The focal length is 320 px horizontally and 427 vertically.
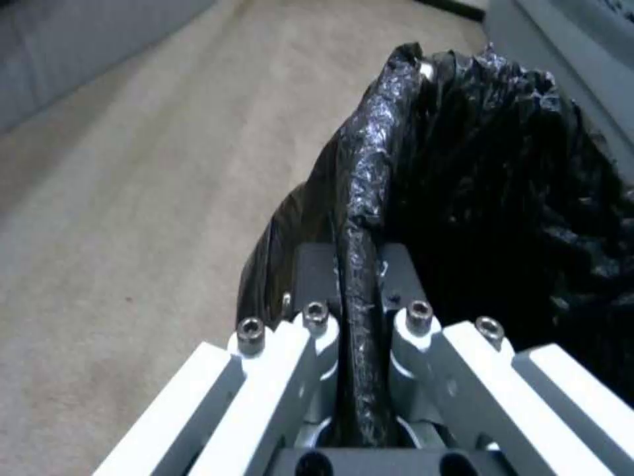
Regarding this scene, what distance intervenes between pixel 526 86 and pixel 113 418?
0.50 metres

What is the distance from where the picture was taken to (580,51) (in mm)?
930

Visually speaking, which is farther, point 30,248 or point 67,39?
point 67,39

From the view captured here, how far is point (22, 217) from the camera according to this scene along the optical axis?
536mm

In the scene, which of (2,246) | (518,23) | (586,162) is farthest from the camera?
(518,23)

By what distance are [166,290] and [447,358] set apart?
1.716 feet

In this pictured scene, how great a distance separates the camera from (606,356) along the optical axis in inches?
7.74

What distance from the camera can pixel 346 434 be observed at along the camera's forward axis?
0.300 ft

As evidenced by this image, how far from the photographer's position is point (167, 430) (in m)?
0.06

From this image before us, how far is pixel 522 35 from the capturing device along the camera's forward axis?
4.166 feet

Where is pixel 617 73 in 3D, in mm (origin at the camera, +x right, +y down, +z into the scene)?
(738, -302, 792)

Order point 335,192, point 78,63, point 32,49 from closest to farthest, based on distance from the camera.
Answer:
point 335,192, point 32,49, point 78,63

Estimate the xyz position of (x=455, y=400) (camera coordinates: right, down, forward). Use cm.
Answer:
(3.2, 2.9, 7.5)

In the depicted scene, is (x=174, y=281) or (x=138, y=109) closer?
(x=174, y=281)

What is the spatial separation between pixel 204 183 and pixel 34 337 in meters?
0.34

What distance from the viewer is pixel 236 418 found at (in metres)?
0.06

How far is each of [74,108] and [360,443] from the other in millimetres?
876

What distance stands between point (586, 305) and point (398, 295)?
176 mm

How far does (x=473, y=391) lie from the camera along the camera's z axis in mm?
68

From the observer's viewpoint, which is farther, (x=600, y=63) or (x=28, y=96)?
(x=600, y=63)

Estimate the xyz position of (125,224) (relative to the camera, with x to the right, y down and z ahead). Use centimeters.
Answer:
(-34.3, -1.7, 57.4)

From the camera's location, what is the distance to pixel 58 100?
715 mm
